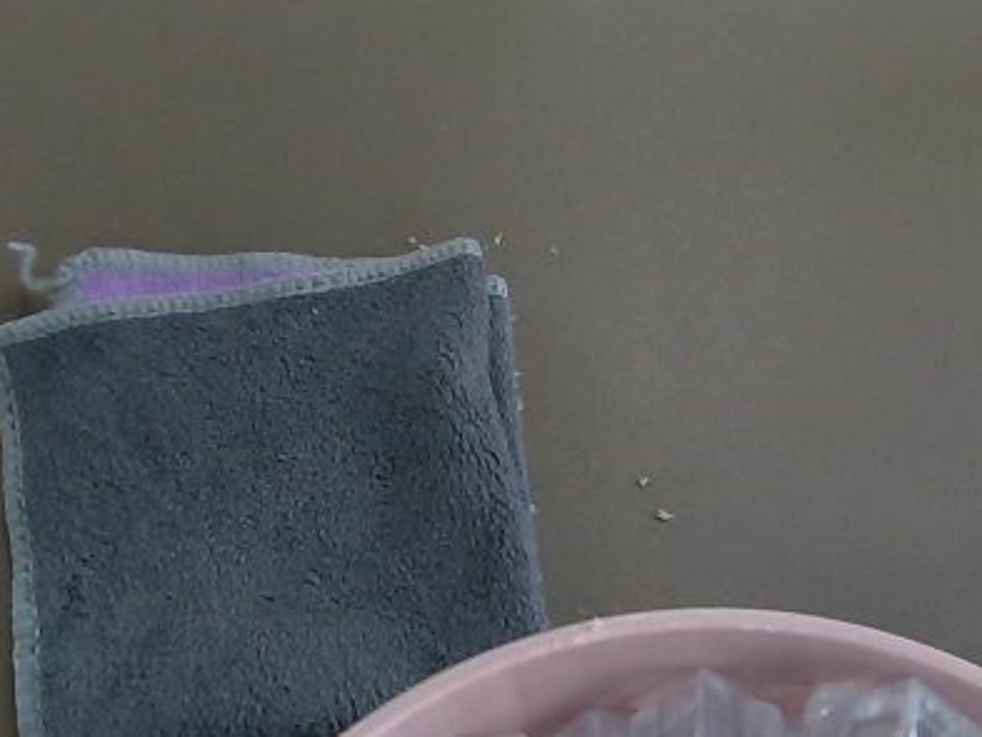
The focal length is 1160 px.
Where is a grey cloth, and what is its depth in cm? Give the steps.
Position in the image: (266, 503)
Edges: (11, 554), (523, 467)
Apparent span = √((523 − 11)² + (554 − 467)²) = 519 px
True span ≈ 12.5 cm
Depth = focal length × true span ÷ apparent span = 1160 × 12.5 ÷ 519 = 27.9 cm
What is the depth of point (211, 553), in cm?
27.7
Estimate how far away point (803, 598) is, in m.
0.295
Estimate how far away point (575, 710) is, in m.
0.208
